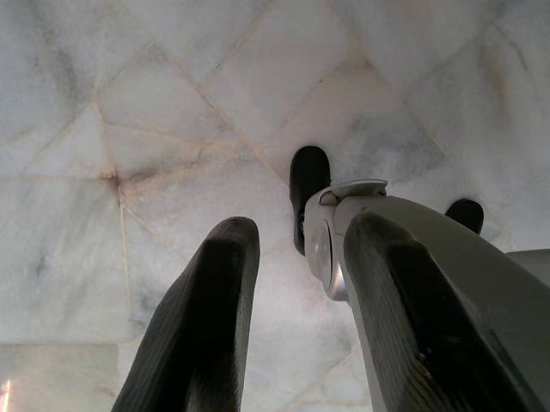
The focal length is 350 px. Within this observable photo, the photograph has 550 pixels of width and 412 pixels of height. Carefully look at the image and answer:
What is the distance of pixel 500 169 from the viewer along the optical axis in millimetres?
643

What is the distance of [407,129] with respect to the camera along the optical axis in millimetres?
636

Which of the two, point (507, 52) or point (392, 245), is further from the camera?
point (507, 52)

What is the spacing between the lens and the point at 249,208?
64.0 cm

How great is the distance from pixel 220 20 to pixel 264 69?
112mm

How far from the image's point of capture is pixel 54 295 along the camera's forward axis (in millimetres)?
665

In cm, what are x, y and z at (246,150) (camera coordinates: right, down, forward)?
(-5.8, -9.5, 62.5)

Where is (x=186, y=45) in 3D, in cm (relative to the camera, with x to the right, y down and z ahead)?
(-16.3, -28.0, 61.5)

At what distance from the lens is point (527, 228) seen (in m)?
0.65

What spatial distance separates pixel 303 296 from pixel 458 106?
17.65 inches

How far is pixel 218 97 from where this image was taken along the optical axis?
61.7cm

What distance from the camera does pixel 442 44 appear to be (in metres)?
0.62

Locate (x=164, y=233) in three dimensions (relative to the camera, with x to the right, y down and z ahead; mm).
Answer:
(-211, 54, 649)

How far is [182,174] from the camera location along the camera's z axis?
2.081 feet

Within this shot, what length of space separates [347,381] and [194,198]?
18.11 inches

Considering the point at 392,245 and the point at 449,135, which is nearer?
the point at 392,245

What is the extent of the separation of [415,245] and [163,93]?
2.052 feet

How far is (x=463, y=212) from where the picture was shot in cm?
63.6

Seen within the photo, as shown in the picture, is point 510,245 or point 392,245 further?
point 510,245

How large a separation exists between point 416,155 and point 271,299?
0.38 m

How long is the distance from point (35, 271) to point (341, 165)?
61.1 centimetres
